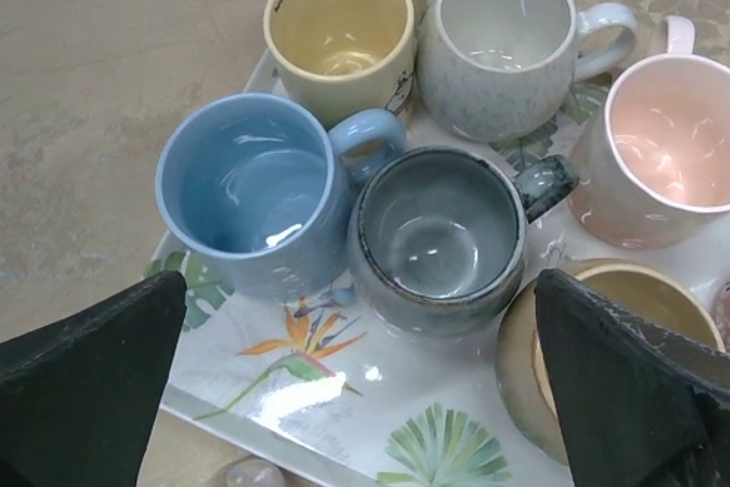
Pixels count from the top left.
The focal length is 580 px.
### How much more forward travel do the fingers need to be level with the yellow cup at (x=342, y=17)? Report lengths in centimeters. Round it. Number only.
23

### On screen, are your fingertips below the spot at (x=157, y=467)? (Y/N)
N

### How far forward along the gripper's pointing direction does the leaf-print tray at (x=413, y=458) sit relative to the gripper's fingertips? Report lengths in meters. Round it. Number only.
0.02

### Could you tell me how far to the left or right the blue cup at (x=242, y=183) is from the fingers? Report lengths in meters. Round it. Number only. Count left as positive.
+0.08

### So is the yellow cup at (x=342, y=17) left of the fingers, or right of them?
left

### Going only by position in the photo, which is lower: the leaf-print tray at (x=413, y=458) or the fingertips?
the leaf-print tray at (x=413, y=458)

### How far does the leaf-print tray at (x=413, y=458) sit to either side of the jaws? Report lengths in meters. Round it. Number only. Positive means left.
-0.02

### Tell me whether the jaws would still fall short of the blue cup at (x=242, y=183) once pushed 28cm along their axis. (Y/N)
N

